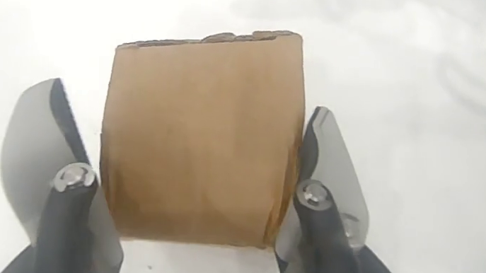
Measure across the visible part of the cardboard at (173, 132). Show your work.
Physical span ~ 6.8 cm
Edge pixels: (102, 127), (300, 142)
Span in the image = sqrt((300 - 102)**2 + (142 - 127)**2) = 199 px
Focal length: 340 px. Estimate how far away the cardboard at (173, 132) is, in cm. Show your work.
Distance from the camera = focal length * physical span / span in the image = 340 * 6.8 / 199 = 11.6 cm
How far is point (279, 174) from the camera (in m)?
0.110
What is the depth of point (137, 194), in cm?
11.5
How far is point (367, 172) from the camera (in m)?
0.189
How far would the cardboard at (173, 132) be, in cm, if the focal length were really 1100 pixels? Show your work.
Distance from the camera = focal length * physical span / span in the image = 1100 * 6.8 / 199 = 37.6 cm
